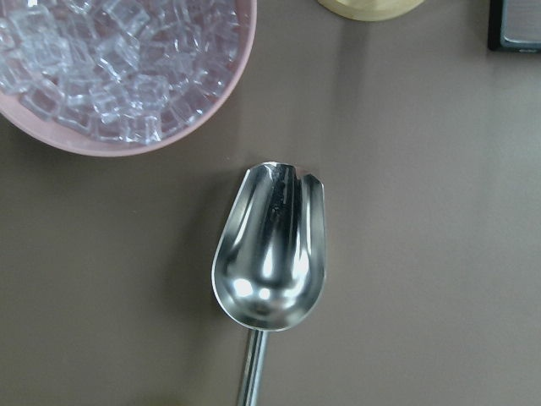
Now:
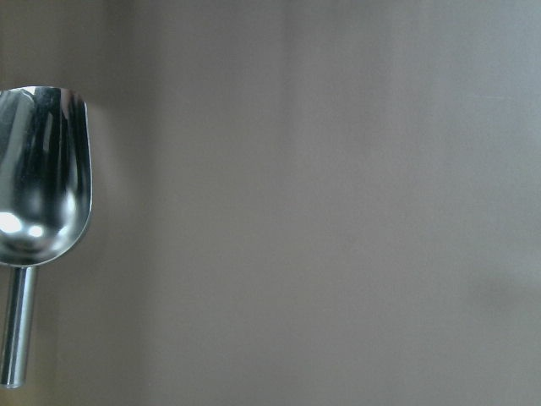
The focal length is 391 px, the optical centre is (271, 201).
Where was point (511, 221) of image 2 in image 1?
out of view
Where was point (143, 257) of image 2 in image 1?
[340, 318]
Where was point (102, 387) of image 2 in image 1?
out of view
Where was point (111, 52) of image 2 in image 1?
[337, 135]
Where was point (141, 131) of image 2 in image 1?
[354, 206]
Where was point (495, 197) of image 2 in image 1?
out of view
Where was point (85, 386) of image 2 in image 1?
out of view
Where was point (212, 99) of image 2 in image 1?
[419, 182]
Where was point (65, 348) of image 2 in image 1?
[261, 396]
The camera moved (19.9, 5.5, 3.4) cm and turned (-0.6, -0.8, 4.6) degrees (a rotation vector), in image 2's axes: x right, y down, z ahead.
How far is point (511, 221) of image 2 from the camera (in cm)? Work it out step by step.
In image 1: out of view, so can't triangulate
Depth ≈ 38.0 cm
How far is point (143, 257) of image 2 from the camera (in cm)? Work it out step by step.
In image 1: (340, 318)
Lens distortion: small
Corrected for the turn = (340, 318) rotated by (0.6, 0.8, -4.6) degrees = (354, 308)
Disparity in x = 354 - 143 = 211 px
Pixels from centre = 354 - 271 = 83 px
Depth = (focal length * move right - pixels from centre * move ahead) / disparity = (391 * 19.9 - 83 * 3.4) / 211 = (7780.9 - 282.2) / 211 = 7498.7 / 211 = 35.5 cm
